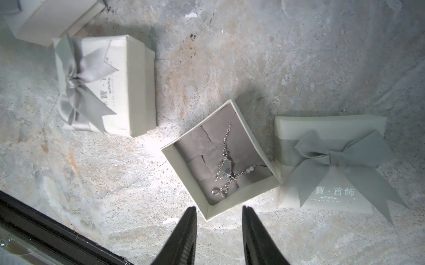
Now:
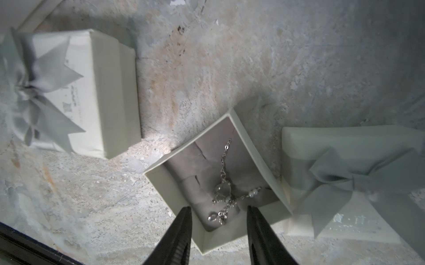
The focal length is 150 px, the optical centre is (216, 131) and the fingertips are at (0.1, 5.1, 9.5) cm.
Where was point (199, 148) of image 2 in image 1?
[205, 131]
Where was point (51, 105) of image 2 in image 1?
[91, 92]
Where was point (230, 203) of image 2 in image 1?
[230, 180]
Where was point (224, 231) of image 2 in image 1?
[225, 203]
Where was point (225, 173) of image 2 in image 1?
[227, 152]
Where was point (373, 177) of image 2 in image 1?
[345, 153]
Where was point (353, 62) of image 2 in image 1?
[331, 63]
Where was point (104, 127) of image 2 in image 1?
[131, 111]
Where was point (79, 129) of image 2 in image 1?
[111, 111]
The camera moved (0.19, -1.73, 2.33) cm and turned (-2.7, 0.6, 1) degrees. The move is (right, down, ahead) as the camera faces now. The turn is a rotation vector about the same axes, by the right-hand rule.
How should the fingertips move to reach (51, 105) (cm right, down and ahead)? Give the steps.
Match in image 1: (91, 92)
Lens distortion: small
Without the rotation = (91, 92) rotated by (2.7, -0.6, -1) degrees = (86, 86)
Parallax in x = 86 − 51 = 35 px
Pixels from centre = 86 − 216 = -130 px
Depth = (focal length × move right − pixels from centre × move ahead) ÷ parallax = (150 × 0.19 − (-130) × 2.33) ÷ 35 = (28.5 − (-302.9)) ÷ 35 = 331.4 ÷ 35 = 9.5 cm
Right of the camera ≈ -10.5 cm
Down from the camera ≈ -1.5 cm
Offset = (right, down, depth) − fingertips = (-10.5, -1.5, 9.5) − (0.1, 5.1, 9.5) = (-10.6, -6.6, 0.0) cm
If I closed now, would that point be between the fingertips? no
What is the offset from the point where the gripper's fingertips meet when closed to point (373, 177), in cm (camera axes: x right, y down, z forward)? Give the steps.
Match in image 1: (345, 153)
Lens distortion: small
Without the rotation = (345, 153) rotated by (2.7, -0.6, -1) degrees = (342, 143)
Parallax in y = 143 − 177 = -34 px
Pixels from centre = 143 − 131 = 12 px
Depth = (focal length × move down − pixels from centre × move ahead) ÷ parallax = (150 × (-1.73) − 12 × 2.33) ÷ (-34) = (-259.5 − 27.96) ÷ (-34) = -287.46 ÷ (-34) = 8.5 cm
Right of the camera = (x − centre x) × depth ÷ focal length = (373 − 216) × 8.5 ÷ 150 = 8.9 cm
Down from the camera = (y − centre y) × depth ÷ focal length = (177 − 131) × 8.5 ÷ 150 = 2.6 cm
Offset = (right, down, depth) − fingertips = (8.9, 2.6, 8.5) − (0.1, 5.1, 9.5) = (8.8, -2.5, -1.0) cm
If I closed now, would that point be between the fingertips? no
